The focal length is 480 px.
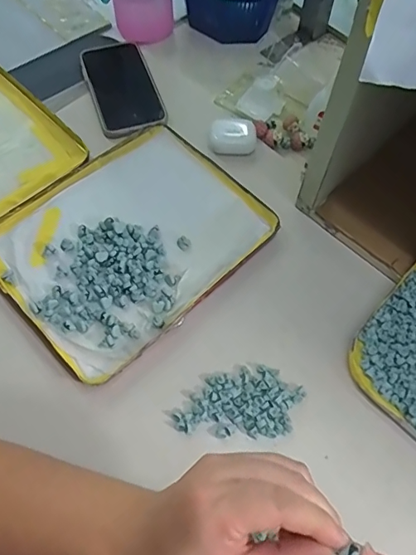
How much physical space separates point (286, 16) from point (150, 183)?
0.39 metres

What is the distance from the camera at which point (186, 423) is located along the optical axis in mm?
399

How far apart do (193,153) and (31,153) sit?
0.18 m

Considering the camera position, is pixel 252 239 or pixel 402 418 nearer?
pixel 402 418

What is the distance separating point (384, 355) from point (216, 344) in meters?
0.14

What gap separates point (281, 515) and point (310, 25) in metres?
0.63

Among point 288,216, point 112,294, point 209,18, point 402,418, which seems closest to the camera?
point 402,418

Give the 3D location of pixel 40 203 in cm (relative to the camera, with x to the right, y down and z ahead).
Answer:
(-17.5, -7.8, 49.7)

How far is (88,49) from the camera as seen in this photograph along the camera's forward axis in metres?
0.61

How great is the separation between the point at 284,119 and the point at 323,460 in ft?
1.24

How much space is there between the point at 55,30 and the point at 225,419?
60.0 cm

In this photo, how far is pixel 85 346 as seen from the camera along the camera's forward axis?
42.9 centimetres

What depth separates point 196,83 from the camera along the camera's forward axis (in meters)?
0.69

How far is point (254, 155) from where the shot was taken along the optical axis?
1.796ft

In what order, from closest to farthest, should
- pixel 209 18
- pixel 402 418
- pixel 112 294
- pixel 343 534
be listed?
pixel 343 534 → pixel 402 418 → pixel 112 294 → pixel 209 18

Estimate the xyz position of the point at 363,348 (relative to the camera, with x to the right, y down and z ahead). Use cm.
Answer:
(13.6, 6.1, 42.3)

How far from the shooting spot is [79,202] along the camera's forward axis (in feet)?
1.64

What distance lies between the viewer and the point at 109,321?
432 mm

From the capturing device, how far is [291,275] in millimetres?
461

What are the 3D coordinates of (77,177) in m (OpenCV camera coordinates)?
(-0.142, -0.109, 0.515)

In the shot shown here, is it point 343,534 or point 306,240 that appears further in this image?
point 306,240

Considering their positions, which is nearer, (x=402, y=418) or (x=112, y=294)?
(x=402, y=418)

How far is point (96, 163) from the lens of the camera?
0.52 metres
